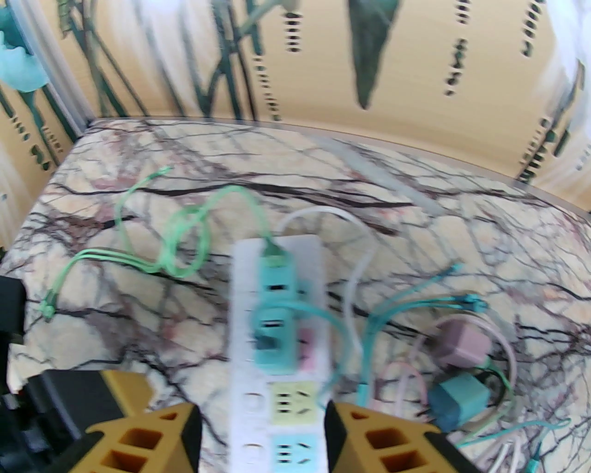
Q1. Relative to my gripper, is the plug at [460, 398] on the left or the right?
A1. Right, as far as I can tell.

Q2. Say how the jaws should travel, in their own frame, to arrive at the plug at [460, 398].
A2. It's 5.7 inches right, 4.0 inches down and 1.6 inches forward.

